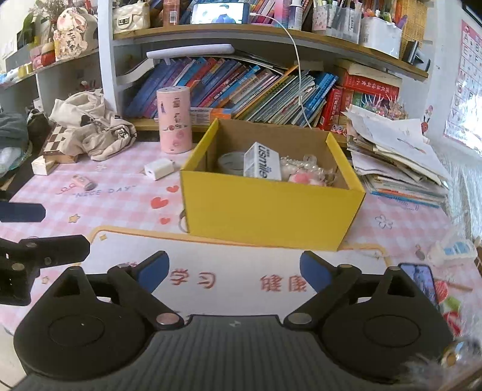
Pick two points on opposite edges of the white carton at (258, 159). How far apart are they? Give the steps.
Real span ~ 6.4 cm
Endpoints: (244, 158), (279, 162)
Span in pixels = sqrt((279 - 244)**2 + (162 - 158)**2) = 35 px
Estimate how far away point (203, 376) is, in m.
0.04
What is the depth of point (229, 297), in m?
0.27
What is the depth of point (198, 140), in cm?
63.9
